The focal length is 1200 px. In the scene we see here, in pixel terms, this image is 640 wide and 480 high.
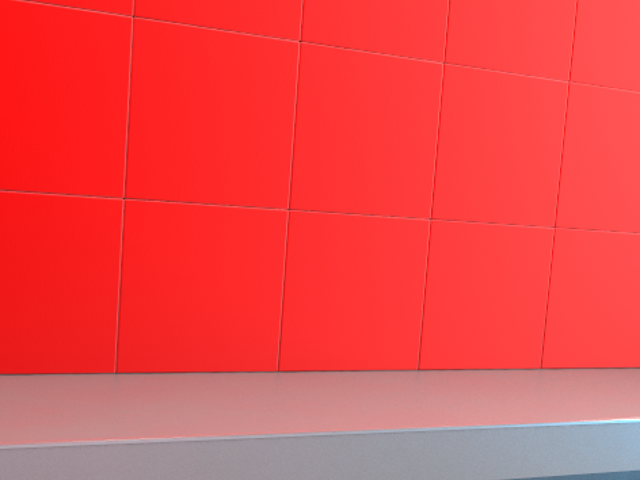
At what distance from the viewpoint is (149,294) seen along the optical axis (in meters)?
3.55

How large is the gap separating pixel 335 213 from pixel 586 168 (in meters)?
0.98

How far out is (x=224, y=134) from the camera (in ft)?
11.8

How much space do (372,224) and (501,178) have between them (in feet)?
1.65

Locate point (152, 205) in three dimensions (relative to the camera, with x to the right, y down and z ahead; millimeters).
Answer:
(-471, -94, 3529)

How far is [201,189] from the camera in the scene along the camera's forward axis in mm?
3586

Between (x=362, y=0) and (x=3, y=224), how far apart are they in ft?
4.12

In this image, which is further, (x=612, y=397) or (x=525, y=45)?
(x=525, y=45)

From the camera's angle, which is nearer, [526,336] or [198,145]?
[198,145]

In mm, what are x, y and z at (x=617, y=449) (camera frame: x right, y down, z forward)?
(844, 594, 3324)

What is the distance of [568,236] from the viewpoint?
13.6 ft

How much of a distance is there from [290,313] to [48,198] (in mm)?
797

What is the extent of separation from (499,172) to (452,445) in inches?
48.4

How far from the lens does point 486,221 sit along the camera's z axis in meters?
4.01

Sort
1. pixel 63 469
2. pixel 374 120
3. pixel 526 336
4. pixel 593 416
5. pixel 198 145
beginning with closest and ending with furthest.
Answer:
pixel 63 469 → pixel 593 416 → pixel 198 145 → pixel 374 120 → pixel 526 336

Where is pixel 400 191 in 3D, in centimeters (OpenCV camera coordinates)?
(26, -15, 386)

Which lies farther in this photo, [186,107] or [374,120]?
[374,120]

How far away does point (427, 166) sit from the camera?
3.90 m

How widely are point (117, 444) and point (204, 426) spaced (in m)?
0.26

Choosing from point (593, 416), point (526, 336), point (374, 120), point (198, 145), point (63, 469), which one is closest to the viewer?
point (63, 469)

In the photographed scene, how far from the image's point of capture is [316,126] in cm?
372

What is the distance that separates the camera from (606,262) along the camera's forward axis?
4244 mm

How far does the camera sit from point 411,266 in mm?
3904
